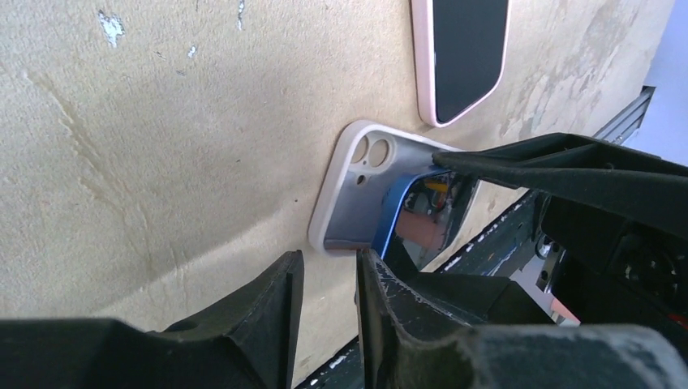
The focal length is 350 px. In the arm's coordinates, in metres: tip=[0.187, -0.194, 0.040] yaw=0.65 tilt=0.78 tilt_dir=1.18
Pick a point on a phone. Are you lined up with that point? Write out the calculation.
Phone: pixel (459, 26)
Going straight down, the gripper lands at: (286, 223)
Offset right in the picture ~ 0.105 m
Offset up in the picture ~ 0.087 m
Picture right, in the arm's axes = (cos(yaw), sin(yaw)) = (cos(0.65), sin(0.65)) = (0.796, 0.605)
Picture up, in the arm's axes = (-sin(yaw), cos(yaw)) = (-0.605, 0.796)
Move = offset right * picture right + offset up * picture up = 0.105 * (0.796, 0.605) + 0.087 * (-0.605, 0.796) = (0.031, 0.133) m
New position = tip + move = (0.187, -0.194) + (0.031, 0.133) = (0.218, -0.061) m
Length of the move = sqrt(0.031**2 + 0.133**2) = 0.137 m
Lined up (within 0.02 m)? 0.137 >= 0.02, so no
